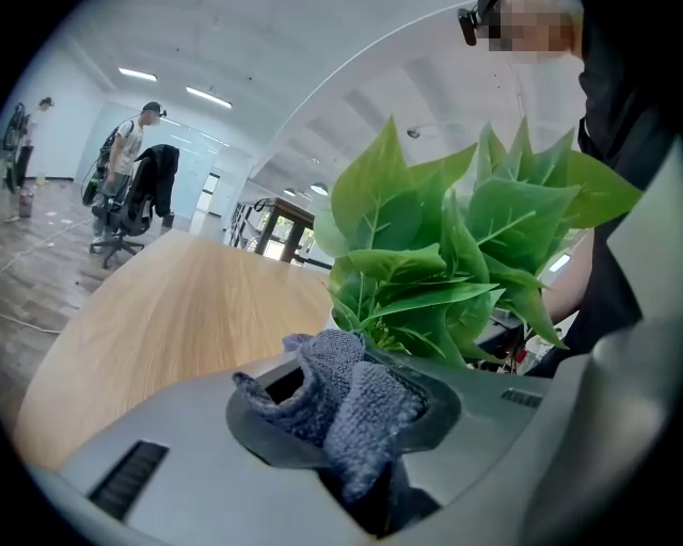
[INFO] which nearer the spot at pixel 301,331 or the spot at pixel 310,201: The spot at pixel 301,331.
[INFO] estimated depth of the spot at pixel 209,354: 14.6 centimetres.
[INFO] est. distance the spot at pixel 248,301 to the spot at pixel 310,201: 715.0 centimetres.
